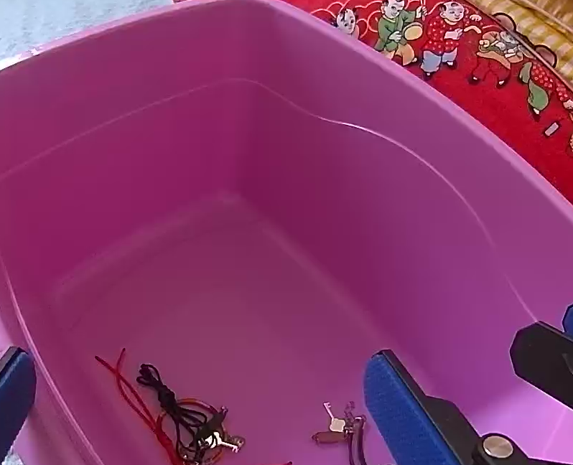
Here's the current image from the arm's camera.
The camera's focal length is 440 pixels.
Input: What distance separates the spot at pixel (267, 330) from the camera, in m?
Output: Approx. 0.333 meters
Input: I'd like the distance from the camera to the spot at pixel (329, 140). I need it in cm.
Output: Approx. 30.7 centimeters
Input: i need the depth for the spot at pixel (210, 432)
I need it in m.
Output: Approx. 0.274 meters
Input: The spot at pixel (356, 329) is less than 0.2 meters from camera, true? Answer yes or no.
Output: No
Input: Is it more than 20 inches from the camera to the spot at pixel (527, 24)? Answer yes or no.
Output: No
